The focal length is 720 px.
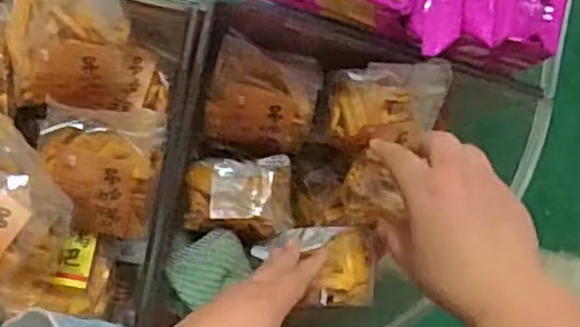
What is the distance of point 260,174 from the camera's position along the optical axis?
56.9 centimetres

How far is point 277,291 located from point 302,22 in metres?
0.203

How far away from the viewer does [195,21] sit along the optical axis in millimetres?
516

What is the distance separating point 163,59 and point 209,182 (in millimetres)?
103

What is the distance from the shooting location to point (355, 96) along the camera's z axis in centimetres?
57.5

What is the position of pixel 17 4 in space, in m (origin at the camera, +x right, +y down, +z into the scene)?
(-0.178, -0.103, 0.463)

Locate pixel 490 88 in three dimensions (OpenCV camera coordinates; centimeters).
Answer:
(16.8, -6.3, 63.0)

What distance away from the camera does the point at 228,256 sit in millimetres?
565

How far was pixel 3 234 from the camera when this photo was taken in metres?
0.458

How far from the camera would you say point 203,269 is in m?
0.558

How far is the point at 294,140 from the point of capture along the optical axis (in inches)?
23.62

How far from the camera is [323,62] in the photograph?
56.7 cm

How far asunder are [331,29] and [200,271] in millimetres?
209

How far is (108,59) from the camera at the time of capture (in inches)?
18.38

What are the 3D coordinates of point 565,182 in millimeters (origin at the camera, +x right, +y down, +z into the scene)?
(537, 39, 1465)
